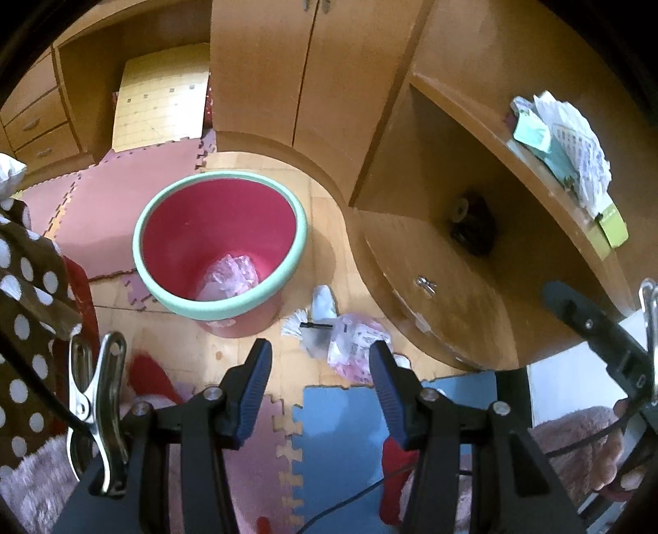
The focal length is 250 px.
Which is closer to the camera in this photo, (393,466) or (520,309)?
(393,466)

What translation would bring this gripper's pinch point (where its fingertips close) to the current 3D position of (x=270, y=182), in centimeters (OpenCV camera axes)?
(-7.4, -18.8, 24.1)

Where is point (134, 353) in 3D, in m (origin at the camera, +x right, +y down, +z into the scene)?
(-0.398, 0.160, 0.424)

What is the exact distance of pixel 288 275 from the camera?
0.304 m

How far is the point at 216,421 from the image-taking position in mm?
68

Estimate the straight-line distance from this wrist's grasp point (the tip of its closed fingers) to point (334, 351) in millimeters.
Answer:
330

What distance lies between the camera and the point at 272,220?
1.393 feet

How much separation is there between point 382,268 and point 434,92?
1.106 ft

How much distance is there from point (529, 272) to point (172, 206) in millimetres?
723

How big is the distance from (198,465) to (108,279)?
0.669 metres

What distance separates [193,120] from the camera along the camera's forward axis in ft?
2.372

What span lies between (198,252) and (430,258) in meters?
0.501

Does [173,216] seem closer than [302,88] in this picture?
Yes

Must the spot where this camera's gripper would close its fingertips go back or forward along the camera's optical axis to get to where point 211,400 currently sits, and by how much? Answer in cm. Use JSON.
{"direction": "back", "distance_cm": 5.8}

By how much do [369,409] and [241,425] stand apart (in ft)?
1.518

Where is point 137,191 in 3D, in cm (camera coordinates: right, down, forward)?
(-56.1, -27.5, 60.5)

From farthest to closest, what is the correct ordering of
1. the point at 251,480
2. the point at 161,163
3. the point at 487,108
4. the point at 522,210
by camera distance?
the point at 161,163 > the point at 522,210 > the point at 251,480 > the point at 487,108

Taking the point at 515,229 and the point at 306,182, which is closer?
the point at 515,229

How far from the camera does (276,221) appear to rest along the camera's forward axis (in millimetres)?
416

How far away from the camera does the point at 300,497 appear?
35.3 centimetres

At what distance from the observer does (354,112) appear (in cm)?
41.0

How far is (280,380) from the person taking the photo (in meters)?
0.466

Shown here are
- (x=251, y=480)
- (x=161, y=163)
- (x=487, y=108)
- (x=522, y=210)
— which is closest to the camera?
(x=487, y=108)

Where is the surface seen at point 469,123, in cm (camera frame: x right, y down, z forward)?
(17.3, -18.0, 20.9)

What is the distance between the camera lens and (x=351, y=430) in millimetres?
434

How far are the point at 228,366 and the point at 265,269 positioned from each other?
21.6cm

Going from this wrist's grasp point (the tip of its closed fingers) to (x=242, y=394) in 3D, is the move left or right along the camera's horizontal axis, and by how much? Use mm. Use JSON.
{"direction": "left", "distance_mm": 26}
